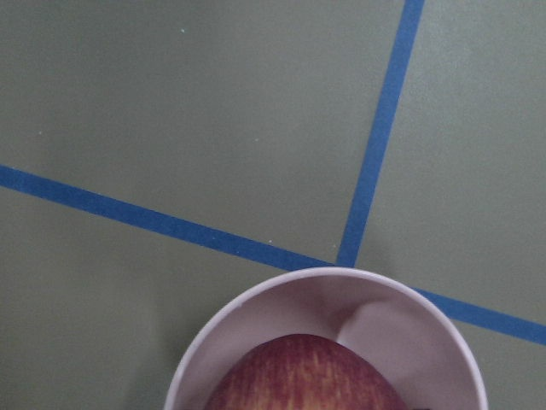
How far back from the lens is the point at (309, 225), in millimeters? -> It's 203 mm away.
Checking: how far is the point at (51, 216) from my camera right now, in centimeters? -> Roughly 19.7 cm.
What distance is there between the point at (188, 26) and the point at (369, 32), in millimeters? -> Around 93 mm.
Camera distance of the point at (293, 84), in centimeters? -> The depth is 20.3 cm.
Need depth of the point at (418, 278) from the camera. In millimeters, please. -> I'd say 205 mm.
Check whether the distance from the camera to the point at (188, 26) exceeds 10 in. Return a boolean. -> False
